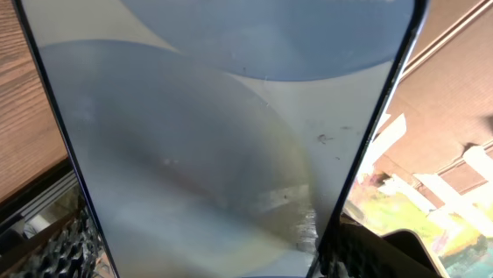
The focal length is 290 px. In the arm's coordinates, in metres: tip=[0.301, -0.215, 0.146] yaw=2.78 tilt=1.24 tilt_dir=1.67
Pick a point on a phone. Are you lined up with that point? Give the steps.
Phone: pixel (220, 66)
Going straight down, the gripper lands at: (211, 221)
Offset right in the picture ≈ 0.034 m
Offset up in the picture ≈ 0.041 m
Picture right, in the arm's axes = (cos(yaw), sin(yaw)) = (cos(2.78), sin(2.78)) = (-0.935, 0.354)
Picture up, in the arm's axes = (-sin(yaw), cos(yaw)) = (-0.354, -0.935)
Move = offset right × picture right + offset up × picture up = 0.034 × (-0.935, 0.354) + 0.041 × (-0.354, -0.935) = (-0.046, -0.026) m
Goal = tip + move = (0.301, -0.215) + (-0.046, -0.026) = (0.255, -0.241) m
Distance to move = √((-0.046)² + (-0.026)²) = 0.053 m
Lined up (within 0.02 m)? 0.053 ≥ 0.02, so no
